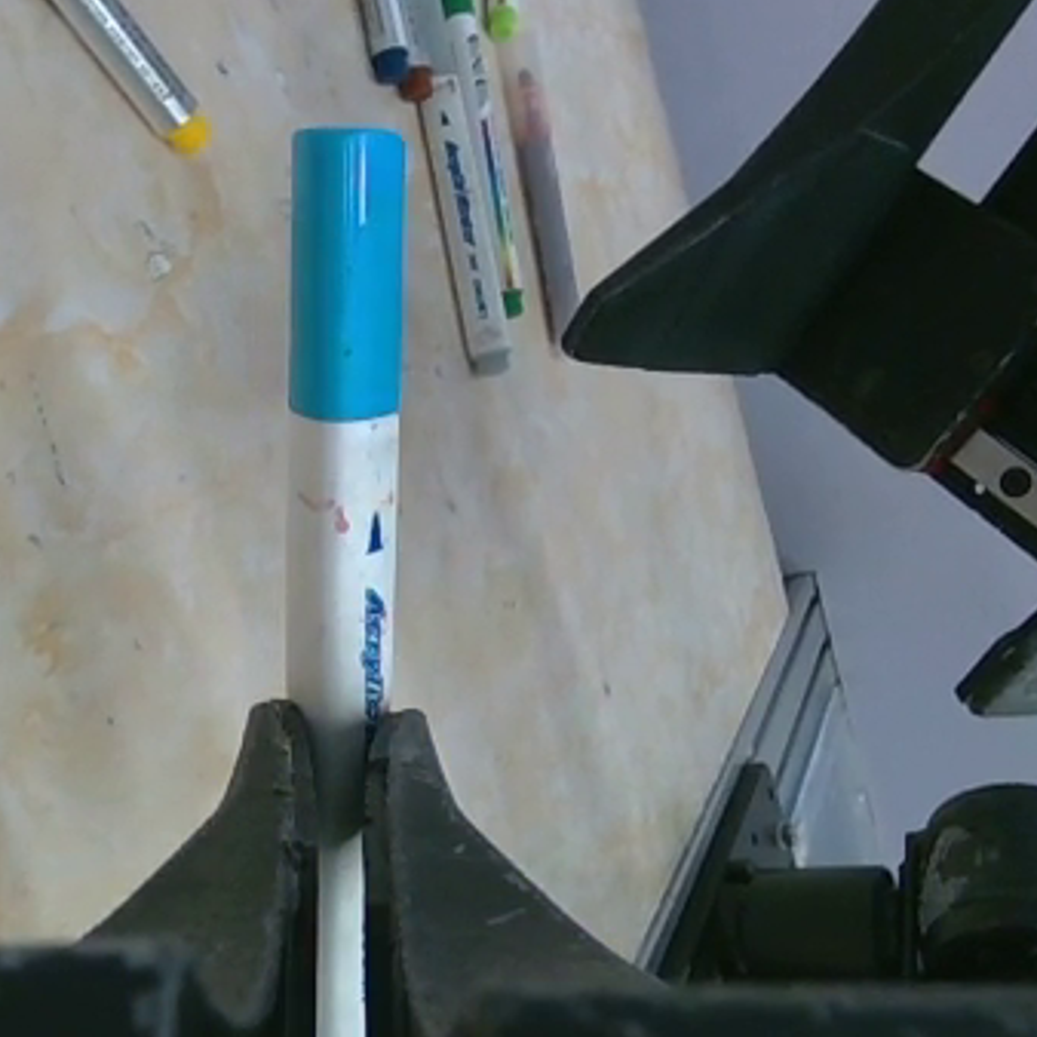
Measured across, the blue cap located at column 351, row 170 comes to 1.2 cm.
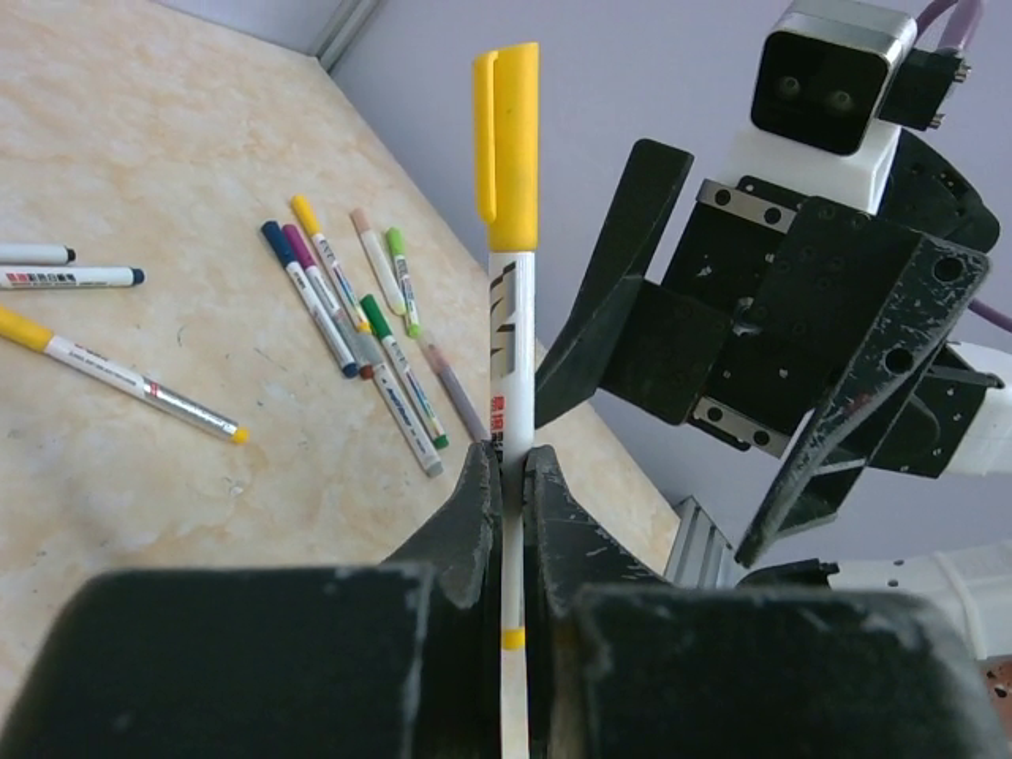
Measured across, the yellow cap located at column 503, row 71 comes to 1.3 cm.
